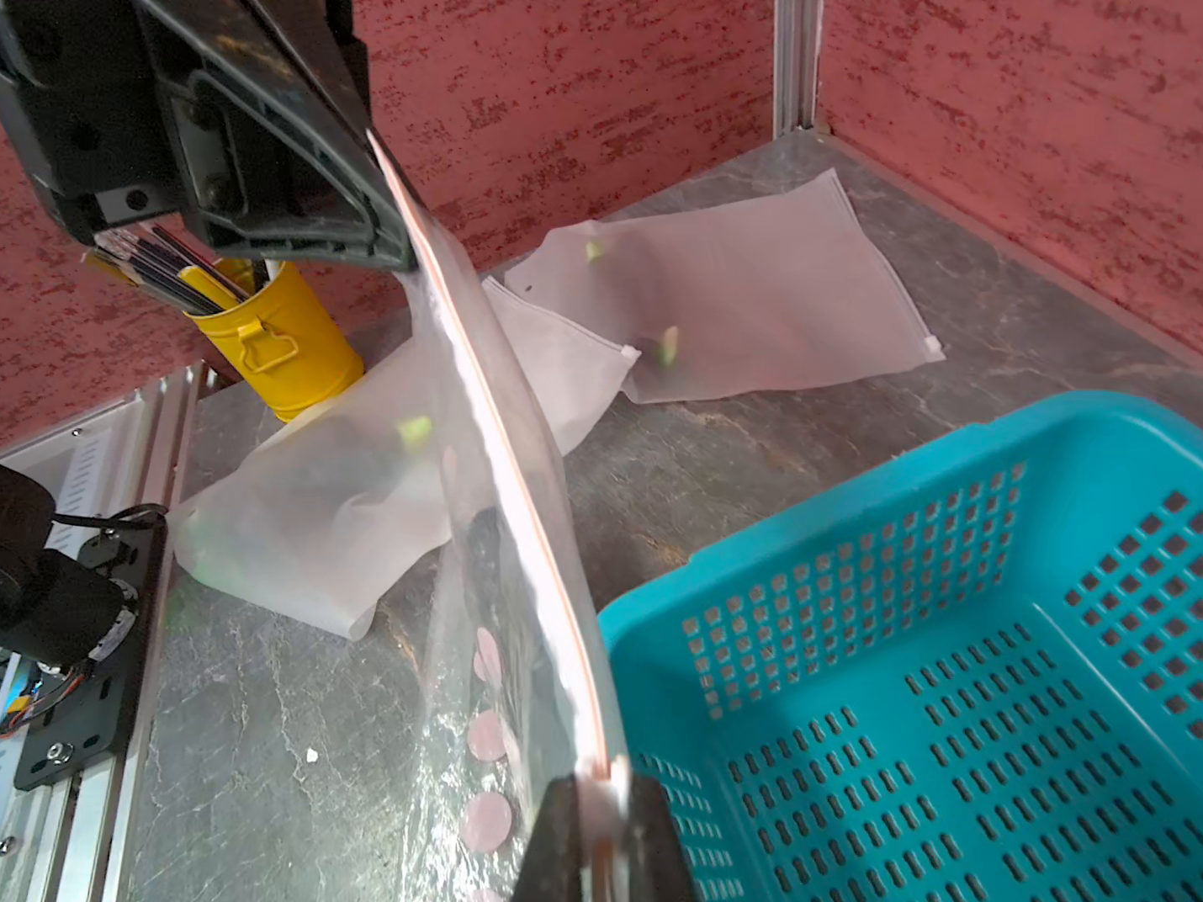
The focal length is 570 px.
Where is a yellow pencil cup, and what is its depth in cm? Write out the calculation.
Pixel: (278, 334)
Edges: (240, 371), (325, 311)
Size in pixels = sqrt((325 - 240)^2 + (371 - 311)^2) = 104 px
Actual size ≈ 8.2 cm
Depth = focal length * actual size / size in pixels = 570 * 8.2 / 104 = 44.9 cm
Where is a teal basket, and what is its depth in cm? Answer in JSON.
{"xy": [1025, 706], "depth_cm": 27.2}
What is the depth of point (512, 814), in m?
0.295
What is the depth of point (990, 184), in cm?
48.4
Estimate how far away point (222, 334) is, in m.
0.448
